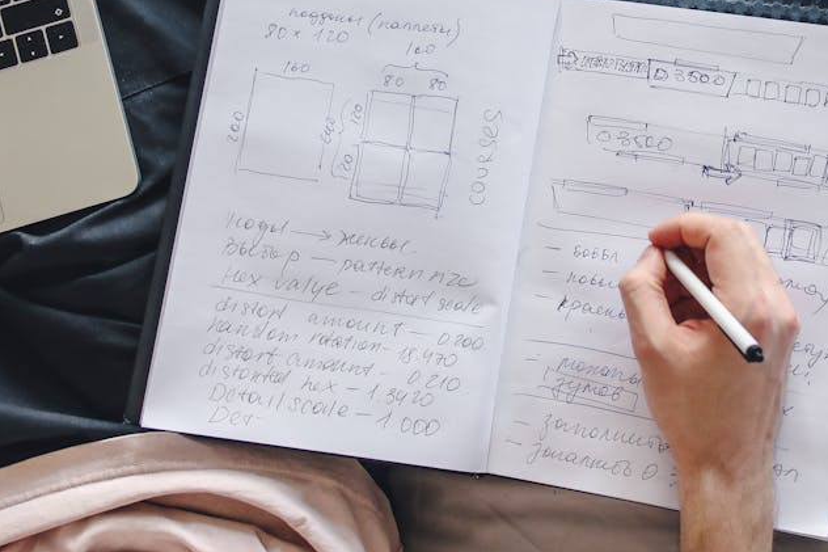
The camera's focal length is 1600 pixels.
the open notebook seen at (495,218) z distance from camera (millimetres): 921
